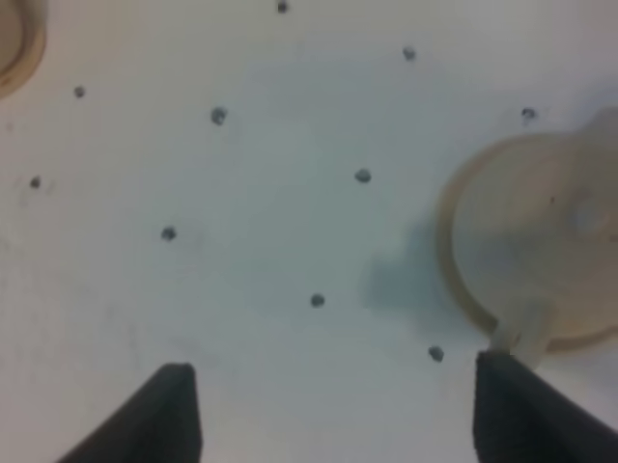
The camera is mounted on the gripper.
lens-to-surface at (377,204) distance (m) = 0.309
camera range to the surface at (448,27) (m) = 0.324
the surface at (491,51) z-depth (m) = 0.319
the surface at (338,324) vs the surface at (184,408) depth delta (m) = 0.194
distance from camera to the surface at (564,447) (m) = 0.081
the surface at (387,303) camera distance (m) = 0.300
